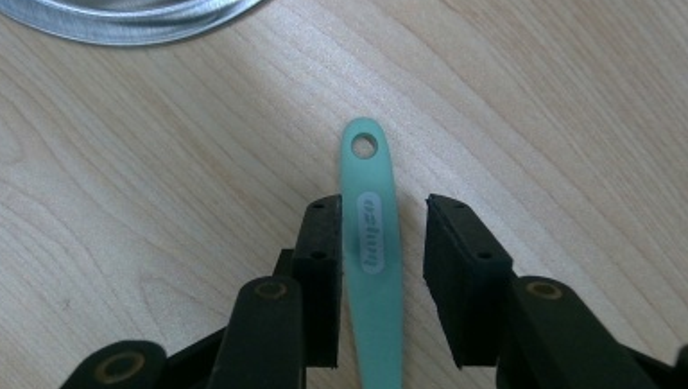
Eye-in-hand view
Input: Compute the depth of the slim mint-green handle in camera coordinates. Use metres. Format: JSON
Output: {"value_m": 0.101}
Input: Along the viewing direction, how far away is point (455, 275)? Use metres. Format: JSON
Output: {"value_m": 0.077}
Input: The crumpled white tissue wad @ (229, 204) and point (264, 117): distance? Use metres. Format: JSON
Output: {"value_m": null}
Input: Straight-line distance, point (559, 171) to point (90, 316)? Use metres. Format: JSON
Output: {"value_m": 0.159}
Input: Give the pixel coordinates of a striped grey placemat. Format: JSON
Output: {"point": null}
